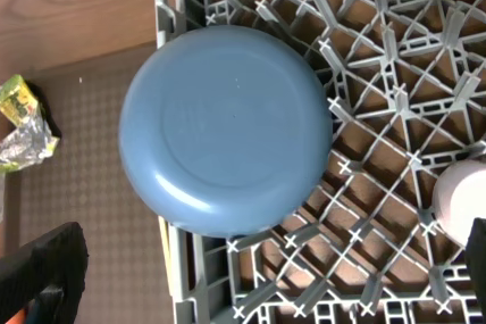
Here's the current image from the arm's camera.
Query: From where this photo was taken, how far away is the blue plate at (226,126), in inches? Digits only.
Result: 12.0
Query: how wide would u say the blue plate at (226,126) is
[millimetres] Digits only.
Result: 179
